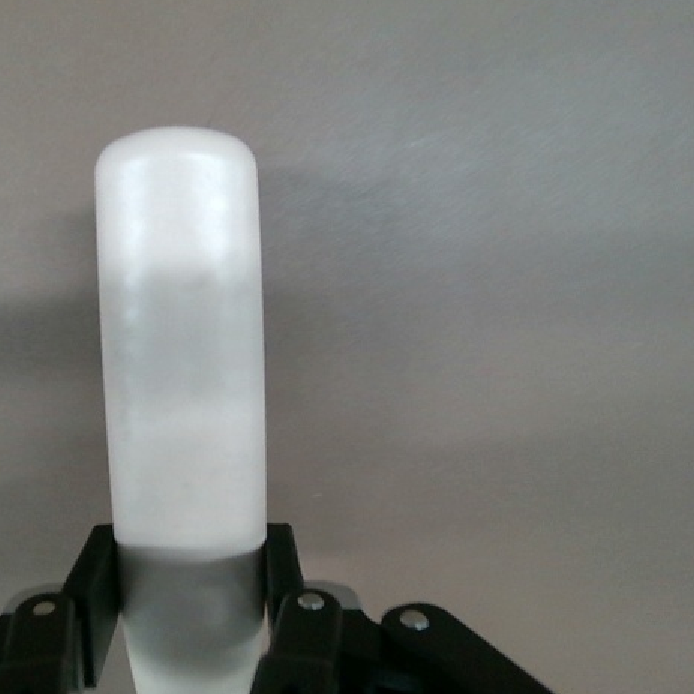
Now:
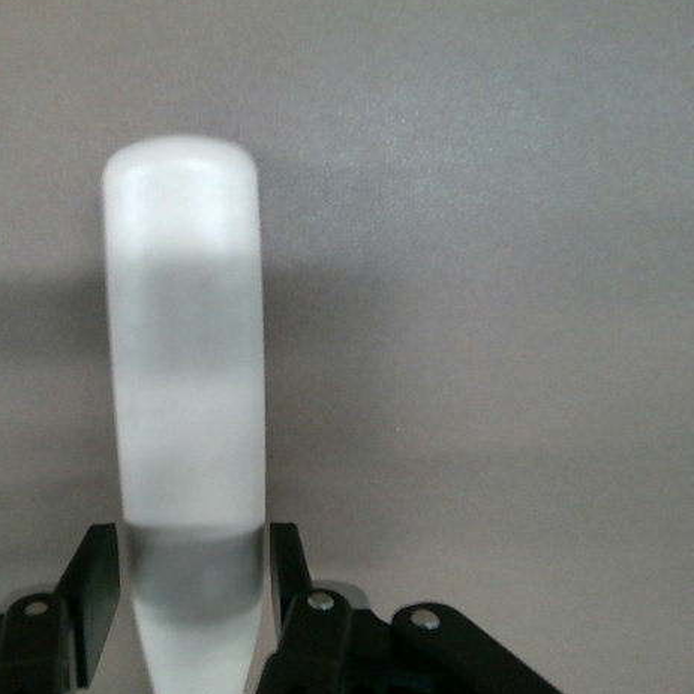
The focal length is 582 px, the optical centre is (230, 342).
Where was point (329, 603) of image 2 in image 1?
on the gripper
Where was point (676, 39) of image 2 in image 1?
out of view
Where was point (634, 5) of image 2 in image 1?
out of view
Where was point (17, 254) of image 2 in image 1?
[579, 216]
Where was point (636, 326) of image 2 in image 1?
out of view
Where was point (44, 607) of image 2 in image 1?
on the gripper
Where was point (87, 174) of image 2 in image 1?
[657, 145]
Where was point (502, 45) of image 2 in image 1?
out of view
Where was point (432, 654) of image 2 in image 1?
on the gripper
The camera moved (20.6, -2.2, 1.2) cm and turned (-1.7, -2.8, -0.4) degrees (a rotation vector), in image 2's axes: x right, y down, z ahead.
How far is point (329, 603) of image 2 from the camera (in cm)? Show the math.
In image 1: it moves with the camera, so can't triangulate
Estimated depth ≈ 11.5 cm
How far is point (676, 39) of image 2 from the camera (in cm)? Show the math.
In image 1: out of view, so can't triangulate
Estimated depth ≈ 16.1 cm
